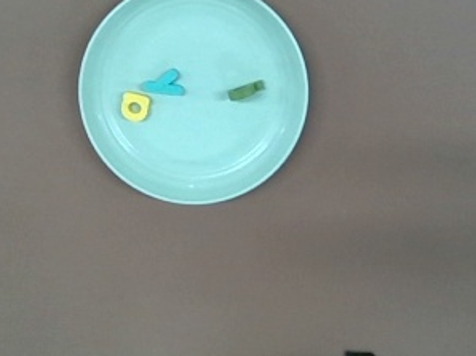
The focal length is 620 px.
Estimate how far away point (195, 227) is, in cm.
59.1
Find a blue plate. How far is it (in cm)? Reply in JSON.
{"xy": [205, 146], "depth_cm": 56.7}
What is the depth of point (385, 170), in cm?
57.2
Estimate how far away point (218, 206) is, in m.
0.585
